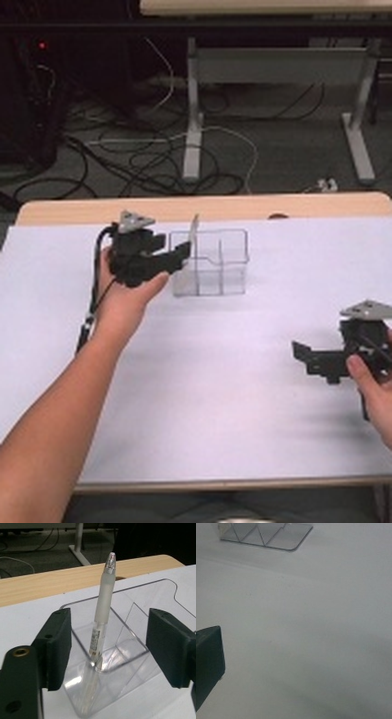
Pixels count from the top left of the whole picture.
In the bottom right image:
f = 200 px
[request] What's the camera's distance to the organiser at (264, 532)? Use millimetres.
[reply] Roughly 255mm from the viewpoint.
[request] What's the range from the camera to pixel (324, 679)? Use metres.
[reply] Maybe 0.141m.
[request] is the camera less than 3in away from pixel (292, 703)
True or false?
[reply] False
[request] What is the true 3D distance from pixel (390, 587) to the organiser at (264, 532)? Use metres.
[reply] approx 0.170m
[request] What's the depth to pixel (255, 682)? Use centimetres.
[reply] Approximately 15.1cm.
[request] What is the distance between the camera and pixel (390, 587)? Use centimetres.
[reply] It's roughly 17.7cm from the lens.
